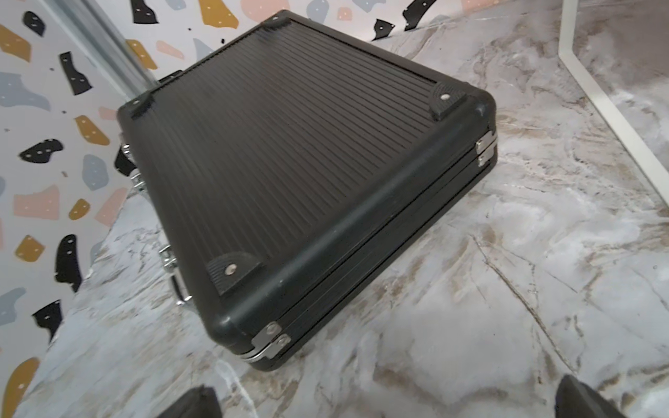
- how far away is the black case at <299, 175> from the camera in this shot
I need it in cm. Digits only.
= 21.8
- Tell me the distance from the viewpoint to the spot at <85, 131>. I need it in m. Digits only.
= 0.450
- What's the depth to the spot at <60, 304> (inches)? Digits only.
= 15.4
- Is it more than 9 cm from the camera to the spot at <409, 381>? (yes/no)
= Yes.
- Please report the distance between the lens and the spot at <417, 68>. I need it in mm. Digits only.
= 247
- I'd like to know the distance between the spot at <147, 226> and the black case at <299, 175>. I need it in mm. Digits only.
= 204
